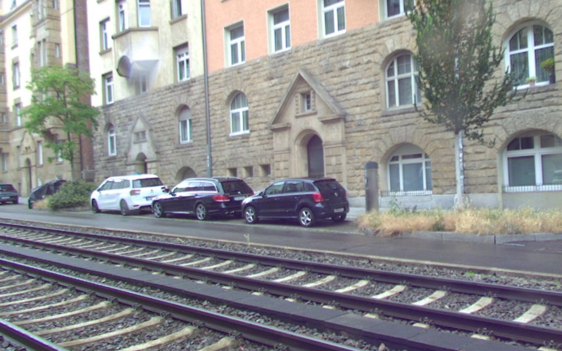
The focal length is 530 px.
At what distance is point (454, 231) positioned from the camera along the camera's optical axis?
12.0m

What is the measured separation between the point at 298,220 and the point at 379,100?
19.4 ft

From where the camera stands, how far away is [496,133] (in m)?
15.8

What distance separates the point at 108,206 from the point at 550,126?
18.3 meters

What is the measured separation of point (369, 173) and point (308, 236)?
371 centimetres

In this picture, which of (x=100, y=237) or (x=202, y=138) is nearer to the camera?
(x=100, y=237)

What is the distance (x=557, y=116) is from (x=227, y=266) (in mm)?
10465

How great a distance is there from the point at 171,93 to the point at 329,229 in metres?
16.8

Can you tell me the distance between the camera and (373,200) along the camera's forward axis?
16.5 metres

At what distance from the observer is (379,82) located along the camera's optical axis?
19.2 metres

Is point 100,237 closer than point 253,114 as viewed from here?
Yes

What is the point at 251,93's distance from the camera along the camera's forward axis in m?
24.4

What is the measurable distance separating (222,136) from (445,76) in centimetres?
1465

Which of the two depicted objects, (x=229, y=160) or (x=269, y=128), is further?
(x=229, y=160)

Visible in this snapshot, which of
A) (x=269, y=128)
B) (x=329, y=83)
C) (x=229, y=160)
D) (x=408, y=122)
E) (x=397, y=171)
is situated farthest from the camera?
(x=229, y=160)

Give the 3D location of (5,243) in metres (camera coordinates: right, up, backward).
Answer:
(-7.21, -1.74, -14.96)

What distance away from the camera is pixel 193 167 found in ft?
92.2

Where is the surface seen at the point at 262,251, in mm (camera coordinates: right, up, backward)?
(-351, -1463, -10594)

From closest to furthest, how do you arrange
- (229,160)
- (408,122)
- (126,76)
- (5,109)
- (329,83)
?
(408,122)
(329,83)
(229,160)
(126,76)
(5,109)

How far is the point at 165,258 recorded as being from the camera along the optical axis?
11.2m

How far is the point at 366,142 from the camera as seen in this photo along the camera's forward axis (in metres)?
19.6

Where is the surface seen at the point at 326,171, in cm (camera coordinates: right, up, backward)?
(183, 14, -2076)

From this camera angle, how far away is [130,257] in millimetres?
11585
